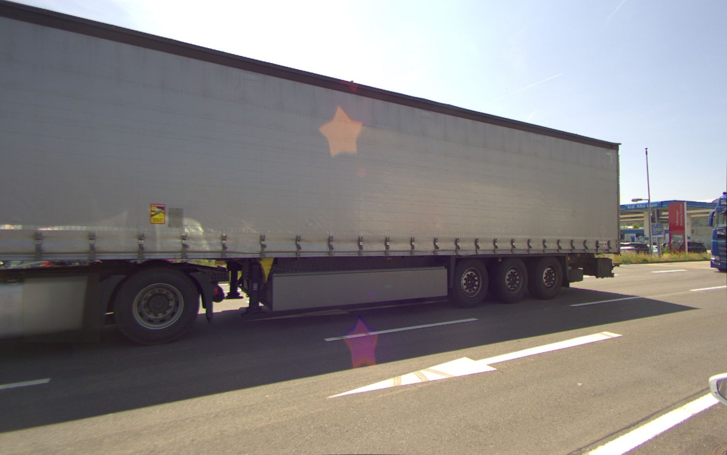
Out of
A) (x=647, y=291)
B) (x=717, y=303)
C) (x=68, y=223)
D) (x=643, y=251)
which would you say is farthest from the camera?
(x=643, y=251)

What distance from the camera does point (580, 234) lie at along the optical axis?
975cm

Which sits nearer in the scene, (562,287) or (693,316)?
(693,316)

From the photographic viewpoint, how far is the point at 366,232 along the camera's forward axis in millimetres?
6604

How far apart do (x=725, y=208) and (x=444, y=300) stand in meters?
19.8

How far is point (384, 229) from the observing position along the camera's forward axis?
6.69 meters

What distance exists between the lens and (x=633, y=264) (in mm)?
19452

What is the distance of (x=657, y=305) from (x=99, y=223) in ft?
34.7

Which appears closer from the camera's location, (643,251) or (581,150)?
(581,150)

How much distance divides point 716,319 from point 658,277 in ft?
25.8

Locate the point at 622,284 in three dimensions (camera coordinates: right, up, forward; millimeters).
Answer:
(8019, -1626, 11682)

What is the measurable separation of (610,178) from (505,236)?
4.59 metres

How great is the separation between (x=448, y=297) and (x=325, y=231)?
3831mm

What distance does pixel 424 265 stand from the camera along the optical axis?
7109 millimetres

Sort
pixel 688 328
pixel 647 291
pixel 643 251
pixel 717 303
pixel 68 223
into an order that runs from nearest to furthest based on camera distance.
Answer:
1. pixel 68 223
2. pixel 688 328
3. pixel 717 303
4. pixel 647 291
5. pixel 643 251

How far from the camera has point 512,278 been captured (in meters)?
8.48

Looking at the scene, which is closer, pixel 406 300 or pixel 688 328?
pixel 688 328

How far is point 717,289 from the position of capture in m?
10.9

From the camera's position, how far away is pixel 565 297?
893cm

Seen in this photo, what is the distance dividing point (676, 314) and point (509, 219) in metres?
3.52

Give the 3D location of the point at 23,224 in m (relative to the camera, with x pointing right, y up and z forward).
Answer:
(-3.94, 0.06, 4.28)

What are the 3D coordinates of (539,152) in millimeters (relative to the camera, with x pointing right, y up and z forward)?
(4117, 1781, 8877)

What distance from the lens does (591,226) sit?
9.97 metres
